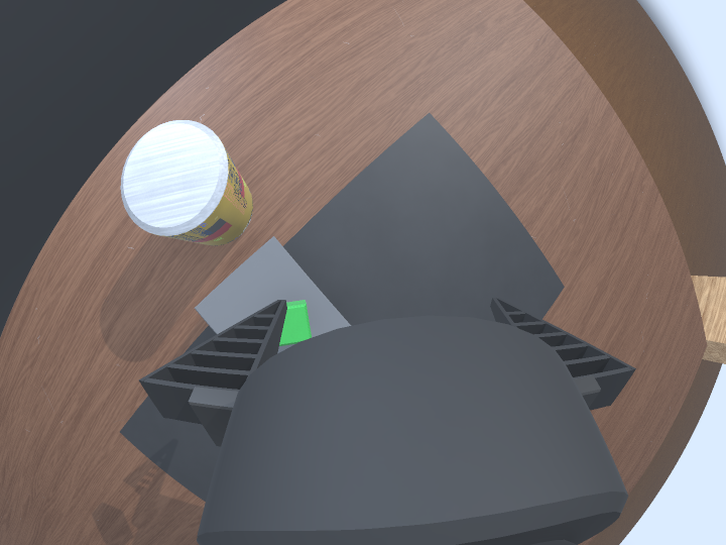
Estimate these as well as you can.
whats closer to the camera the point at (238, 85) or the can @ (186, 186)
The can @ (186, 186)
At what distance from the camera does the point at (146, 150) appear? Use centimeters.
14.4 centimeters
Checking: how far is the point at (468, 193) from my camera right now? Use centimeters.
31.5 centimeters
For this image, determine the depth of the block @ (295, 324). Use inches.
7.7 inches
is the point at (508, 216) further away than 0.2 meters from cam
Yes
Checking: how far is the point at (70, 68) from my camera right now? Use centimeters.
29.0 centimeters
